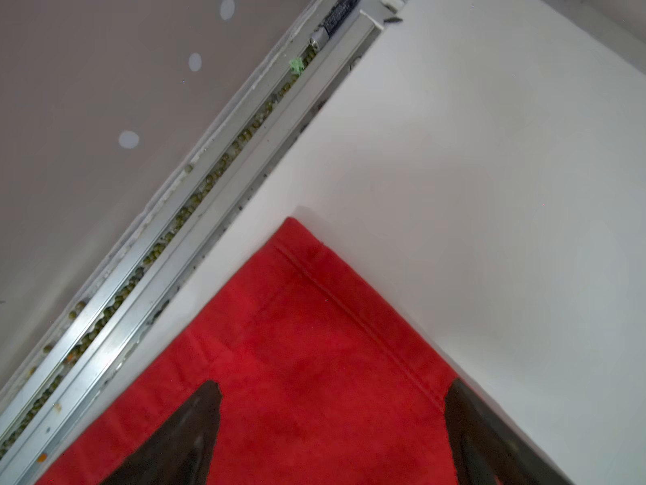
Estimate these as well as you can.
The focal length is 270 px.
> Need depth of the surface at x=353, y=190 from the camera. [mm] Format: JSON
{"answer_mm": 119}
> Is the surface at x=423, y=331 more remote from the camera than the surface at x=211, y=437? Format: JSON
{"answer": true}
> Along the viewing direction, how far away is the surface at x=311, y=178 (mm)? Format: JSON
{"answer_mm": 122}
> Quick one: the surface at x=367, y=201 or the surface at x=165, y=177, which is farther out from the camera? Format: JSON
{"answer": "surface at x=165, y=177"}
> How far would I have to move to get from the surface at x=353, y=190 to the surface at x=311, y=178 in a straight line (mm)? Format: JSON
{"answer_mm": 20}
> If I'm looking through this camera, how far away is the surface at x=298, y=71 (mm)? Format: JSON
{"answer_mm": 174}
